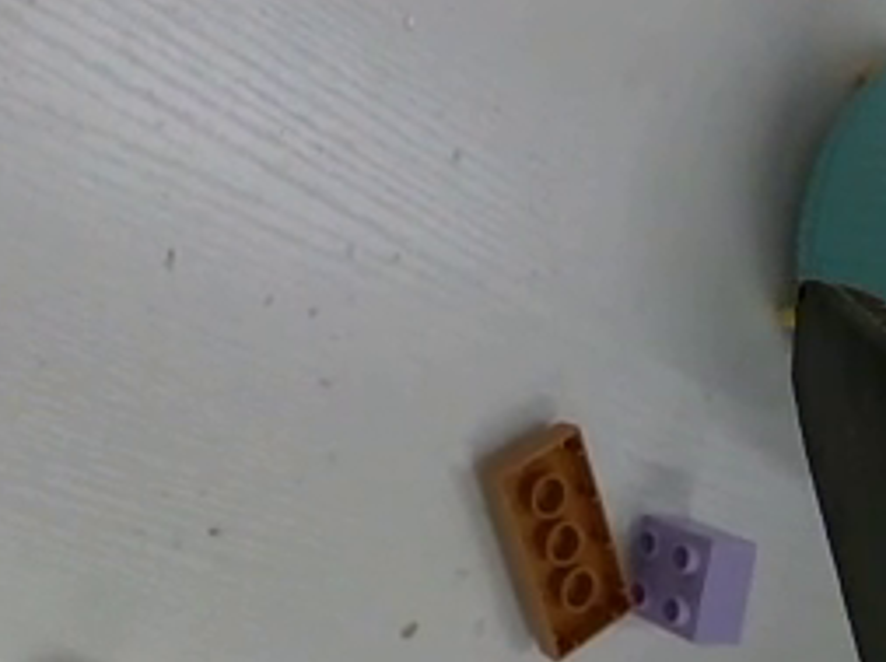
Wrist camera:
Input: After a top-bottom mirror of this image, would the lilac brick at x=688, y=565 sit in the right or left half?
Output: right
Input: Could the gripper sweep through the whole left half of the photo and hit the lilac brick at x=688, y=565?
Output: no
